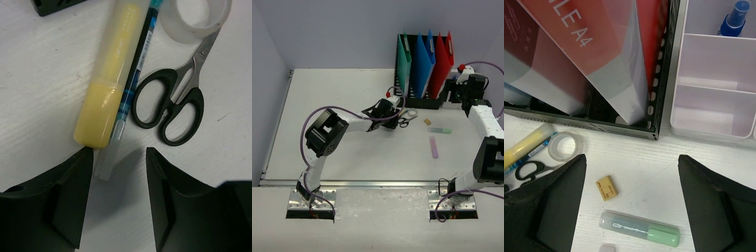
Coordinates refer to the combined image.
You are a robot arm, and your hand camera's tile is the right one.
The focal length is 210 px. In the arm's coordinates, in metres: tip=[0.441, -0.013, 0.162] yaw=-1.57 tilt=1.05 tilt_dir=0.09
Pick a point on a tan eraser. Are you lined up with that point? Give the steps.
Tan eraser: pixel (606, 188)
Going straight down, the gripper lands at: (650, 164)
Offset right in the image ≈ -0.065 m
Offset up in the image ≈ -0.034 m
Image right, in the arm's axes = (cos(yaw), sin(yaw)) = (cos(-1.57), sin(-1.57)) = (0.001, -1.000)
Image up, in the arm's axes = (-sin(yaw), cos(yaw)) = (1.000, 0.001)
Move = offset right * image right + offset up * image up = -0.065 * (0.001, -1.000) + (-0.034) * (1.000, 0.001) = (-0.034, 0.065) m
Target = tip + move = (0.441, -0.013) + (-0.034, 0.065) = (0.407, 0.052) m
Distance to move = sqrt((-0.034)^2 + 0.065^2) = 0.073 m
Lined up (within 0.02 m)? 0.073 >= 0.02, so no
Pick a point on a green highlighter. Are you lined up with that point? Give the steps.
Green highlighter: pixel (640, 228)
Going straight down, the gripper lands at: (650, 164)
Offset right in the image ≈ -0.016 m
Offset up in the image ≈ -0.089 m
Image right, in the arm's axes = (cos(yaw), sin(yaw)) = (cos(-1.57), sin(-1.57)) = (0.001, -1.000)
Image up, in the arm's axes = (-sin(yaw), cos(yaw)) = (1.000, 0.001)
Move = offset right * image right + offset up * image up = -0.016 * (0.001, -1.000) + (-0.089) * (1.000, 0.001) = (-0.089, 0.016) m
Target = tip + move = (0.441, -0.013) + (-0.089, 0.016) = (0.352, 0.003) m
Distance to move = sqrt((-0.089)^2 + 0.016^2) = 0.090 m
Lined up (within 0.02 m)? 0.090 >= 0.02, so no
